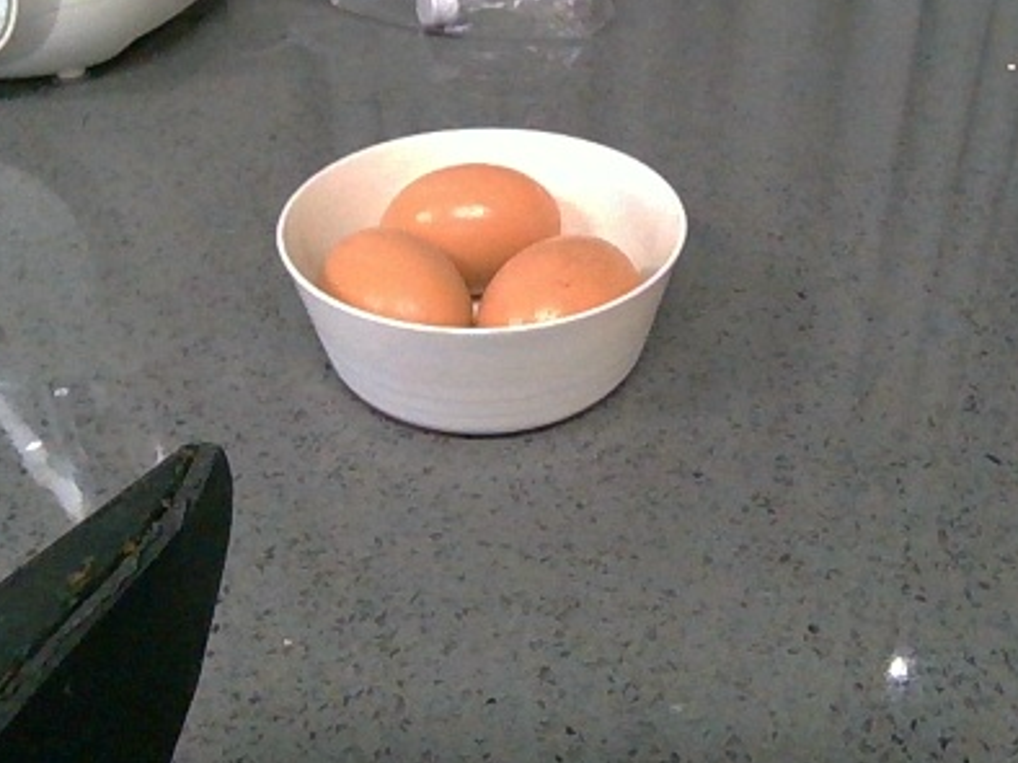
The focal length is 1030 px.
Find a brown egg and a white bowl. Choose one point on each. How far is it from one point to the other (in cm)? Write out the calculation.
Brown egg: pixel (559, 275), depth ≈ 28.2 cm
White bowl: pixel (445, 378), depth ≈ 27.2 cm
Offset across the image ≈ 4.0 cm
Depth offset = 28.2 - 27.2 = 1.0 cm
Total distance = √(offset across the image² + depth offset²) = √(4.0² + 1.0²) = 4.1 cm
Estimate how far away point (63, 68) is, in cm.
51.0
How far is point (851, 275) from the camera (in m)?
0.369
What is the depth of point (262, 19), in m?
0.604
